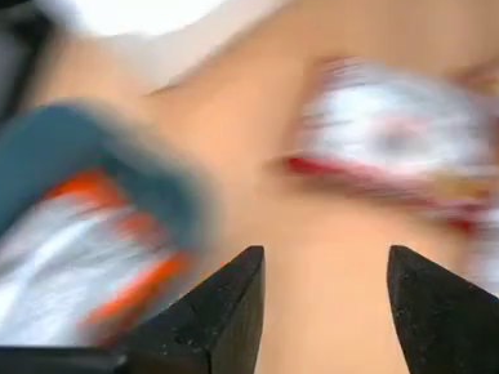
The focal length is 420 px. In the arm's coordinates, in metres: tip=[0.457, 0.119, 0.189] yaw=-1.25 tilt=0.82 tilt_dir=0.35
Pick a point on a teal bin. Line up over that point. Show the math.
Teal bin: at (57, 143)
Where the gripper would land: (312, 346)
Gap right in the image ≈ -0.169 m
Gap up in the image ≈ 0.122 m
Image right, in the arm's axes = (cos(yaw), sin(yaw)) = (cos(-1.25), sin(-1.25)) = (0.315, -0.949)
Image up, in the arm's axes = (-sin(yaw), cos(yaw)) = (0.949, 0.315)
Move = gap right * image right + gap up * image up = -0.169 * (0.315, -0.949) + 0.122 * (0.949, 0.315) = (0.063, 0.199) m
New position = tip + move = (0.457, 0.119) + (0.063, 0.199) = (0.520, 0.318) m
Distance to move = sqrt(0.063^2 + 0.199^2) = 0.209 m
Lined up to begin with (within 0.02 m)? 0.209 >= 0.02, so no
